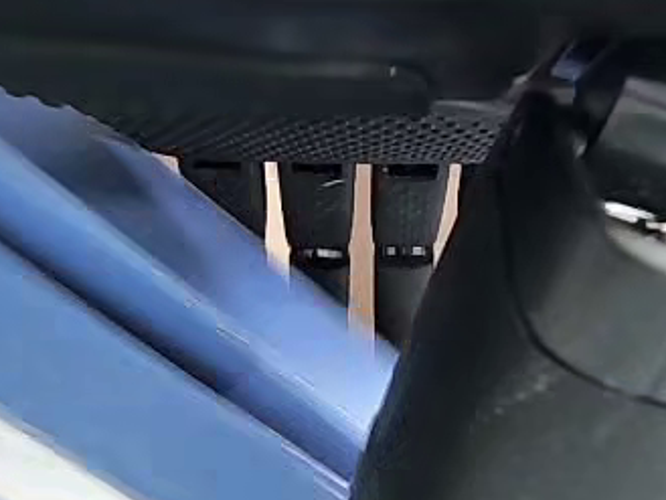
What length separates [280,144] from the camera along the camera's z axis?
0.10m

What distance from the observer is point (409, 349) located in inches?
2.73

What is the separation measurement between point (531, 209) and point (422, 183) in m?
0.07

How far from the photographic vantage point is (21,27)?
55 millimetres

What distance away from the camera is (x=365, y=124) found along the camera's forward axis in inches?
3.72

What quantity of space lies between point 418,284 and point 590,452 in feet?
0.28

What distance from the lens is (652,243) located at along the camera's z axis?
0.05 meters

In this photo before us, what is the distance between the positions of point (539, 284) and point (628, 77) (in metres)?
0.02

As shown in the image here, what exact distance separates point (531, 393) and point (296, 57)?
0.122ft

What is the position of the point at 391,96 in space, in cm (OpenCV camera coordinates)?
(0.6, -1.5, 5.9)

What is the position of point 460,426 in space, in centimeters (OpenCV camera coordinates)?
(1.3, 1.8, 6.1)

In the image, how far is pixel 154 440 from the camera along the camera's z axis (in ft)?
0.46

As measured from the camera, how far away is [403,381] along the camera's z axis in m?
0.07

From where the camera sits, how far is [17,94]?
0.210 feet

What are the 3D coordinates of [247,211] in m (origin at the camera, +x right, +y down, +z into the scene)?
(-0.018, -0.008, 0.131)

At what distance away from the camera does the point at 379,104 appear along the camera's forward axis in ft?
0.20

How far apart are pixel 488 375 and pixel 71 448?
12.7 centimetres
